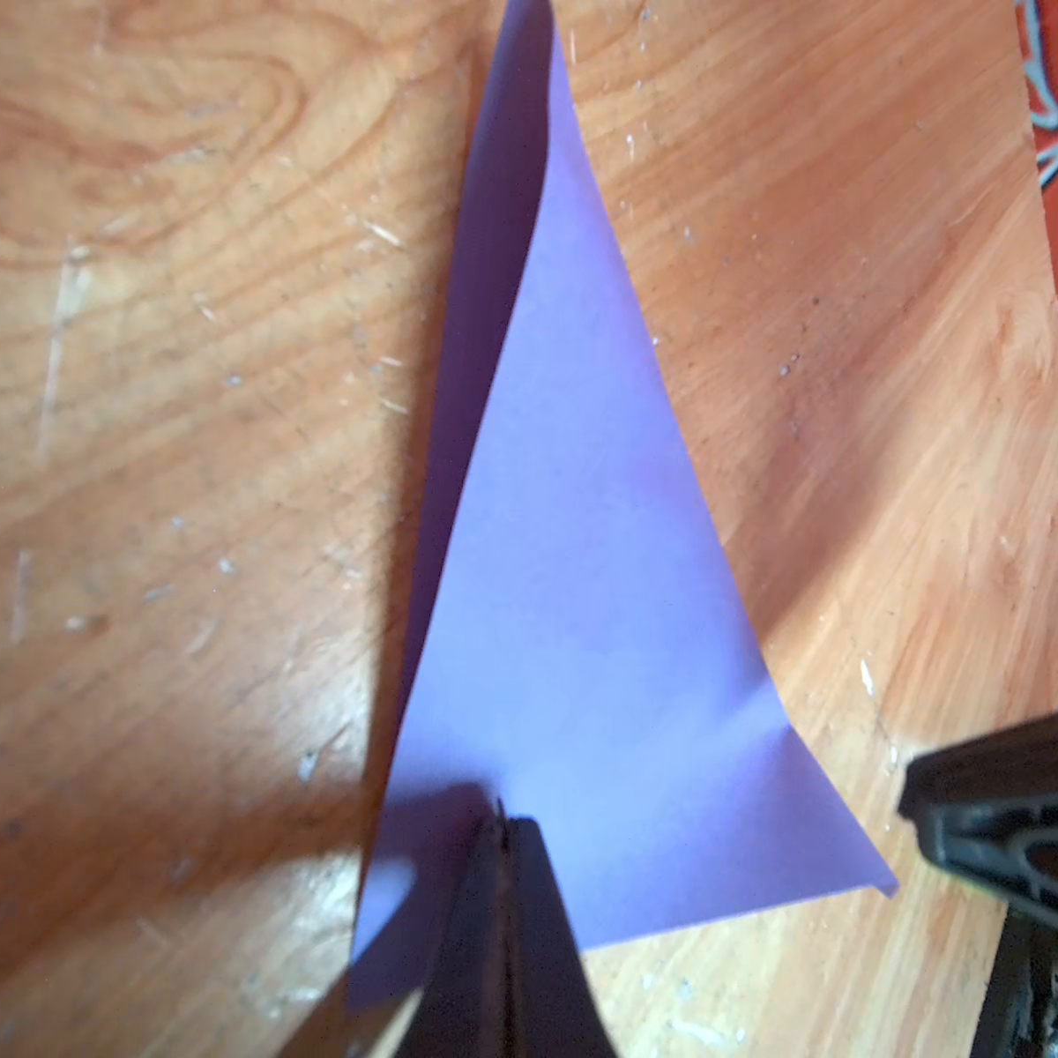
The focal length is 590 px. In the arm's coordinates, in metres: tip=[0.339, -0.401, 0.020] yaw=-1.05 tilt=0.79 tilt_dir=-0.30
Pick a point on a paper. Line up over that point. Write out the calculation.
Paper: at (584, 550)
Where the gripper would land: (496, 847)
Gap right in the image ~ 0.018 m
Gap up in the image ~ 0.045 m
Image right, in the arm's axes = (cos(yaw), sin(yaw)) = (cos(-1.05), sin(-1.05)) = (0.498, -0.867)
Image up, in the arm's axes = (-sin(yaw), cos(yaw)) = (0.867, 0.498)
Move = gap right * image right + gap up * image up = 0.018 * (0.498, -0.867) + 0.045 * (0.867, 0.498) = (0.048, 0.007) m
Target = tip + move = (0.339, -0.401) + (0.048, 0.007) = (0.387, -0.394) m
Length of the move = sqrt(0.048**2 + 0.007**2) = 0.049 m
Lined up to begin with (within 0.02 m)? 0.049 >= 0.02, so no
